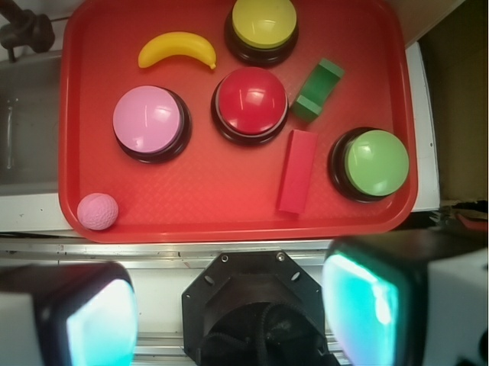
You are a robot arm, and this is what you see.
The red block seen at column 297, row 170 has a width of 3.2 cm.
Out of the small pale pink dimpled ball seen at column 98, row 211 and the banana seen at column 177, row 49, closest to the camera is the small pale pink dimpled ball.
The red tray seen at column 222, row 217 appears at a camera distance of 29.8 cm.
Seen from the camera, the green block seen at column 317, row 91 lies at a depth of 29.8 cm.
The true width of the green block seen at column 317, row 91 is 3.2 cm.
